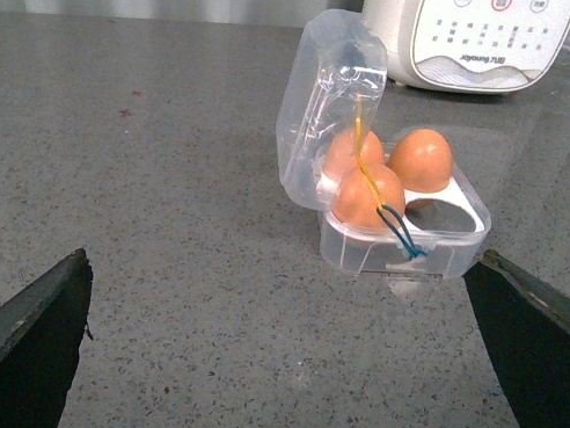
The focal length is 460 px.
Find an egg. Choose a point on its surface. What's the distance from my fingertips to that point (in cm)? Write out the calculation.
Where the fingertips would meet: pixel (278, 266), depth ≈ 10.2 cm
Egg: pixel (419, 159), depth ≈ 29.6 cm
Forward = object depth - fingertip depth = 29.6 - 10.2 = 19.4 cm
Right of the fingertips ≈ 10.8 cm
Down from the fingertips ≈ -2.8 cm
Total distance = sqrt(forward^2 + right^2 + down^2) = sqrt(19.4^2 + 10.8^2 + (-2.8)^2) = 22.4 cm
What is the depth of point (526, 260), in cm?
29.8
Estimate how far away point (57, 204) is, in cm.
32.1
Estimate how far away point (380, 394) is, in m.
0.213
